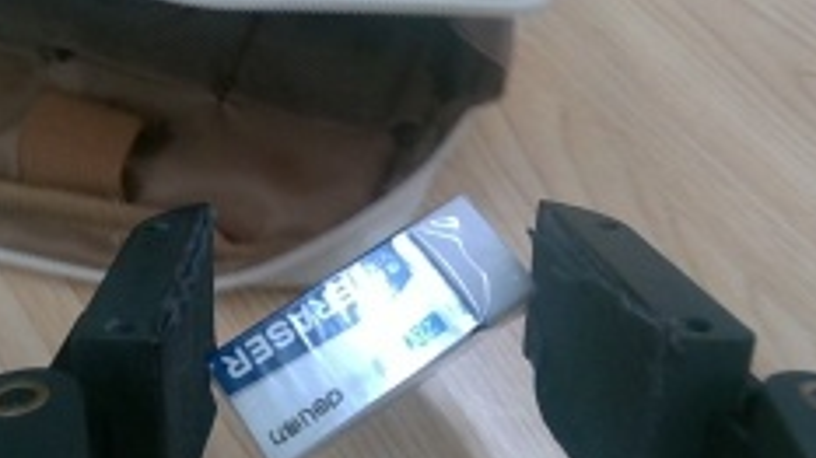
<question>Does the small blue-and-white eraser at (348,344) stretch wider than 35 millimetres? Return a boolean.</question>
<answer>False</answer>
<question>Estimate how far from the lens the small blue-and-white eraser at (348,344) is. (Unit: millimetres) Roughly is fine. Don't use digits.</question>
<answer>Eighty-six millimetres.</answer>
<question>Sanity check: how long is the small blue-and-white eraser at (348,344) really, in millimetres? Roughly is fine. Don't use digits.</question>
<answer>Thirty-seven millimetres.</answer>
